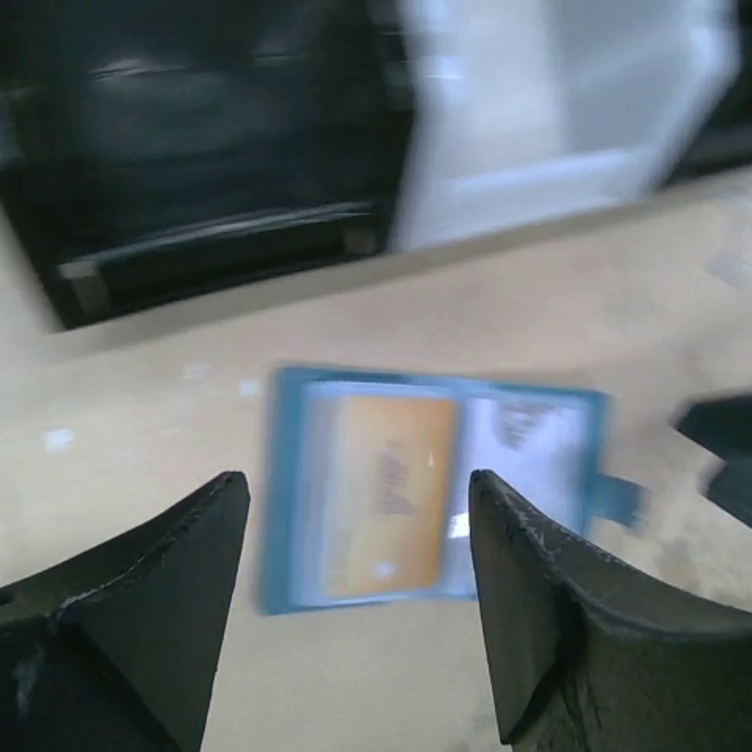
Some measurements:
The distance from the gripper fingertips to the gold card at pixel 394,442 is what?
12.4 centimetres

